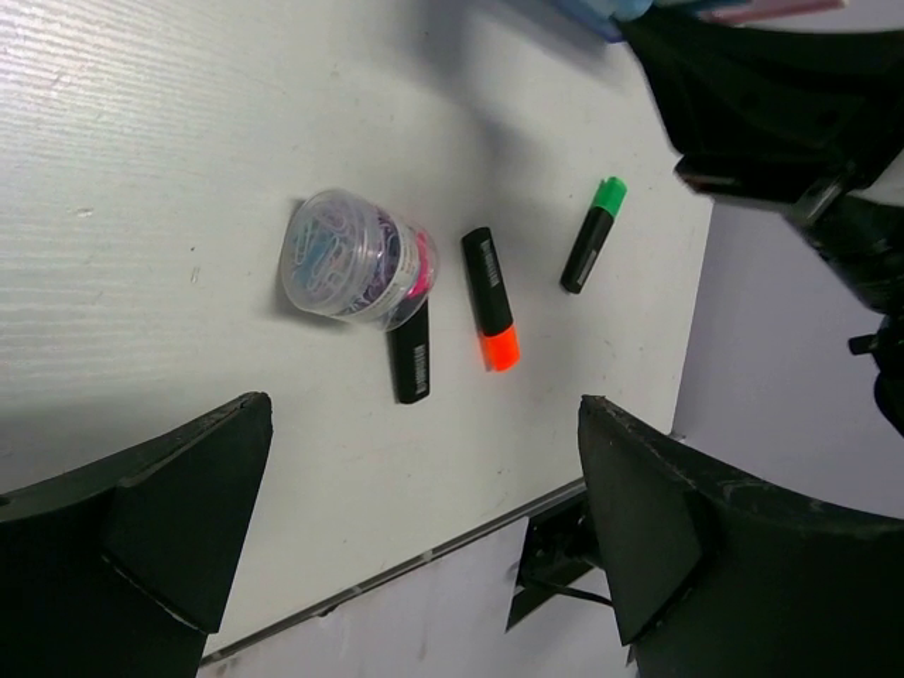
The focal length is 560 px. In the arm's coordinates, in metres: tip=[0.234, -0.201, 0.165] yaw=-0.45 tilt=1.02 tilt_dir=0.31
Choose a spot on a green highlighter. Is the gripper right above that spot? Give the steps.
Green highlighter: at (610, 194)
Spot straight below the gripper: (175, 326)
Offset right in the picture ~ 0.362 m
Offset up in the picture ~ 0.058 m
Picture right, in the arm's axes = (cos(yaw), sin(yaw)) = (cos(-0.45), sin(-0.45)) = (0.900, -0.435)
Picture up, in the arm's axes = (-sin(yaw), cos(yaw)) = (0.435, 0.900)
Move = offset right * picture right + offset up * picture up = 0.362 * (0.900, -0.435) + 0.058 * (0.435, 0.900) = (0.351, -0.105) m
Target = tip + move = (0.234, -0.201) + (0.351, -0.105) = (0.585, -0.306) m
Length of the move = sqrt(0.351**2 + (-0.105)**2) = 0.366 m
Lined up (within 0.02 m)? 0.366 >= 0.02, so no
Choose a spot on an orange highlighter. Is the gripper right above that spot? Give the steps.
Orange highlighter: at (482, 262)
Spot straight below the gripper: (175, 326)
Offset right in the picture ~ 0.196 m
Offset up in the picture ~ 0.013 m
Picture right, in the arm's axes = (cos(yaw), sin(yaw)) = (cos(-0.45), sin(-0.45)) = (0.900, -0.435)
Picture up, in the arm's axes = (-sin(yaw), cos(yaw)) = (0.435, 0.900)
Move = offset right * picture right + offset up * picture up = 0.196 * (0.900, -0.435) + 0.013 * (0.435, 0.900) = (0.182, -0.074) m
Target = tip + move = (0.234, -0.201) + (0.182, -0.074) = (0.416, -0.275) m
Length of the move = sqrt(0.182**2 + (-0.074)**2) = 0.196 m
Lined up (within 0.02 m)? 0.196 >= 0.02, so no
